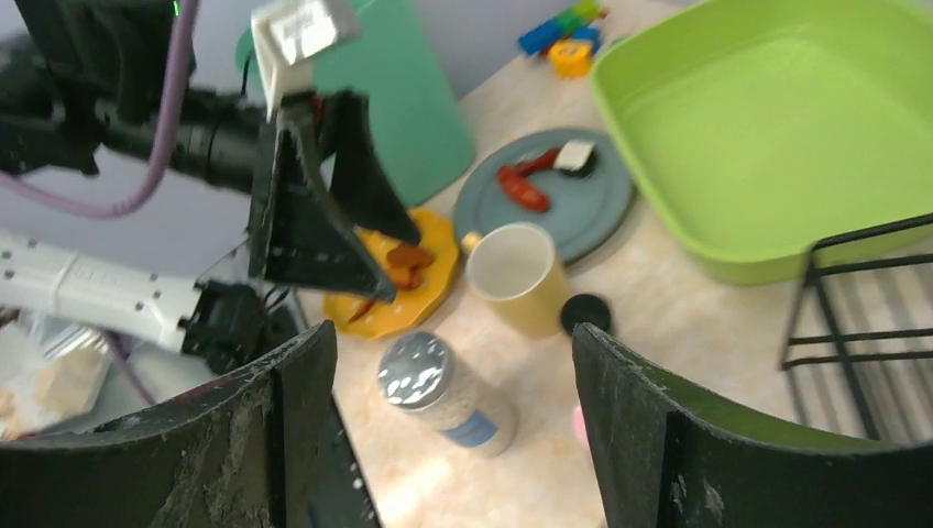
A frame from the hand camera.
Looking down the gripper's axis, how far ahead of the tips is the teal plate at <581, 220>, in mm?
305 millimetres
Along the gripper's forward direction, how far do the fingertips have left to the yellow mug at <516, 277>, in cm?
21.4 centimetres
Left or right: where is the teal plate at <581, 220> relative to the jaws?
Right
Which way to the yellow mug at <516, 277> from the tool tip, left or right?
Right
